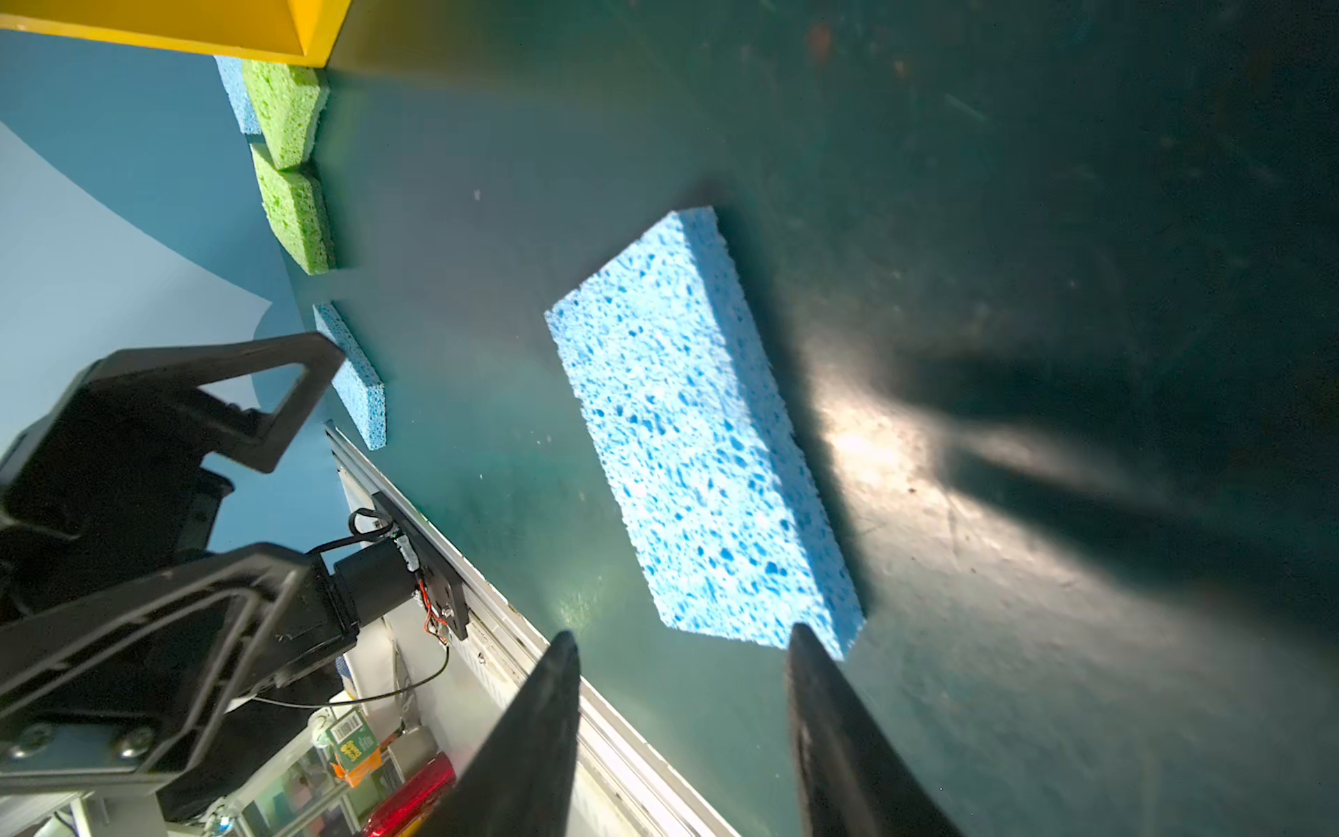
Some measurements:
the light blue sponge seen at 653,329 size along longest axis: 4.6 inches
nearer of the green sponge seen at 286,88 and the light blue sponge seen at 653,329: The light blue sponge
